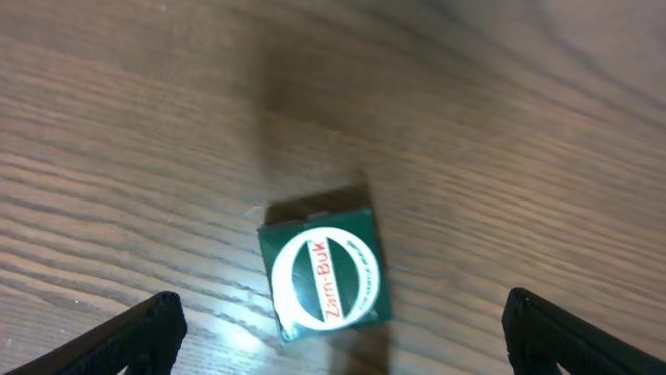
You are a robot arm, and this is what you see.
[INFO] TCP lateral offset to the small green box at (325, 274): left: 0.005 m
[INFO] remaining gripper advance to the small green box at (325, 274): 0.069 m
